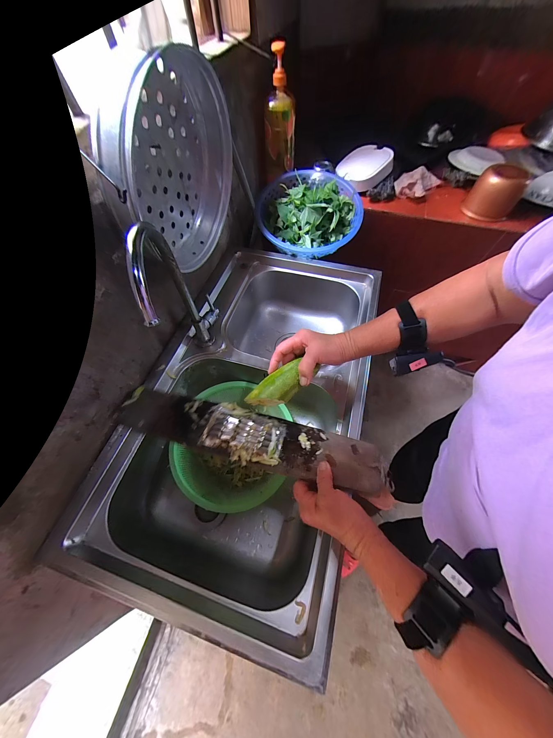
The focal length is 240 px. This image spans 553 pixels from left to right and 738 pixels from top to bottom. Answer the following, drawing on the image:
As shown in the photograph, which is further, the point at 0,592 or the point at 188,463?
the point at 188,463

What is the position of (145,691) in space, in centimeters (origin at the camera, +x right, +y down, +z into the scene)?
(-44.5, 109.9, 81.0)

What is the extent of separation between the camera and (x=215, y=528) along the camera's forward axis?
0.539 m

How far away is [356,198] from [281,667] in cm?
99.7

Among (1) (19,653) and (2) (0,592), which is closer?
(2) (0,592)

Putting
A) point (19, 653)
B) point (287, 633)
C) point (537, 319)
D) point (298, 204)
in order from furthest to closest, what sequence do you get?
point (298, 204) > point (19, 653) > point (287, 633) > point (537, 319)

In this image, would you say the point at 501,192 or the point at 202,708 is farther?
the point at 202,708

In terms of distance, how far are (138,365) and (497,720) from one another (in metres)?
0.610

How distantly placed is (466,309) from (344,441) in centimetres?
26.8

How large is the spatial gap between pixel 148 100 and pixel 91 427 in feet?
1.631

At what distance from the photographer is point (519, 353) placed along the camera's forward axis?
21.9 centimetres

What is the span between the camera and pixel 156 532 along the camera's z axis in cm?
49.7

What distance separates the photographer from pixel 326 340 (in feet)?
1.259

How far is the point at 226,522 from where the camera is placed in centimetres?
54.7

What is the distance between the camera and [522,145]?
0.875 m

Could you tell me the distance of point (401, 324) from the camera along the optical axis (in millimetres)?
365

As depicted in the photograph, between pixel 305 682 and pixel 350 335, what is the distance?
0.467 metres

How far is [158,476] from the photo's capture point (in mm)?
573

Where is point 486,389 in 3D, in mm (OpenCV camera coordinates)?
(206, 20, 234)

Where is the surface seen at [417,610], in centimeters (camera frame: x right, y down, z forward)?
(14.3, 24.6, 24.2)

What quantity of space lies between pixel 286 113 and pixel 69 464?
0.916 m

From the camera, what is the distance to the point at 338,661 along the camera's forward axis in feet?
2.685

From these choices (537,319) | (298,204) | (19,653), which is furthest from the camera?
(298,204)
